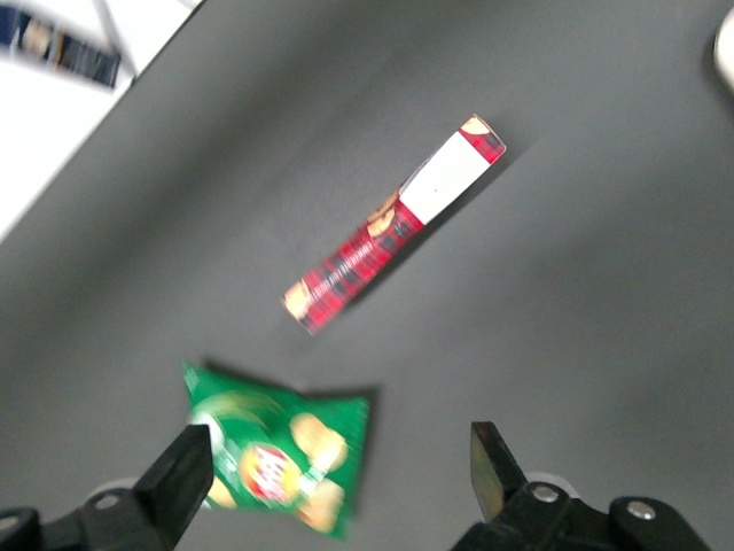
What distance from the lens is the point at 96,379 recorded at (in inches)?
19.88

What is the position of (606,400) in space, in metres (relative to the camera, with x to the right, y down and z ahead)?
(0.229, 0.115, 0.429)

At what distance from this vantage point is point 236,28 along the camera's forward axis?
432 mm

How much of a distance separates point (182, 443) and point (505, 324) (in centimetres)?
34.9

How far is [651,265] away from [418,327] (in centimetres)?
22.2

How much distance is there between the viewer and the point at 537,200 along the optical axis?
40.6 cm

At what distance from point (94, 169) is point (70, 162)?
2.9 cm

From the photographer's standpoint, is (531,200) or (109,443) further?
(109,443)

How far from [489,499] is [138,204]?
0.466 meters

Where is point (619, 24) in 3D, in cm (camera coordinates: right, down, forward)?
(21.3, -21.9, 37.7)

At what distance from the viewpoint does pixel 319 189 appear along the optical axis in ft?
1.433

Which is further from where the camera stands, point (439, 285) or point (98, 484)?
point (98, 484)

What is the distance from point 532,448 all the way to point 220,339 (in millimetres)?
341

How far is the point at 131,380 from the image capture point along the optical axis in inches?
19.65

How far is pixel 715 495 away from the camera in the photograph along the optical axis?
0.434m

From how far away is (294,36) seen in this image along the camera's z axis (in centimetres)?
42.4

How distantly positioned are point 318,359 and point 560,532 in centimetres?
37.6

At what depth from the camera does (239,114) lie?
1.450 feet

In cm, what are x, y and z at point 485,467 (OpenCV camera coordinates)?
(3.3, 5.3, 12.6)

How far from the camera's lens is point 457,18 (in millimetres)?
397
